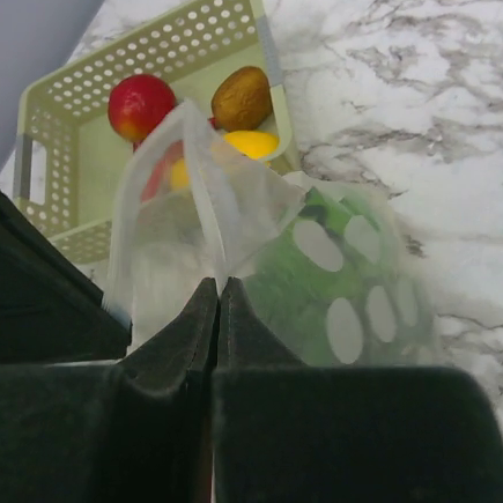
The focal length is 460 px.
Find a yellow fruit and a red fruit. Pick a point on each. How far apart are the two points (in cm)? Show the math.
Yellow fruit: pixel (241, 103), depth ≈ 42.8 cm
Red fruit: pixel (142, 98), depth ≈ 45.4 cm
Offset in the image plane ≈ 9.9 cm
Depth offset = 45.4 - 42.8 = 2.6 cm
Total distance = sqrt(offset in the image plane^2 + depth offset^2) = sqrt(9.9^2 + 2.6^2) = 10.2 cm
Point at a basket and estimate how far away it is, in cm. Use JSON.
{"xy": [212, 35], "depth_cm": 48.2}
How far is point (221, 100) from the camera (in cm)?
43.6
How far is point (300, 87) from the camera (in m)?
0.458
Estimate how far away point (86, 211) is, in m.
0.526
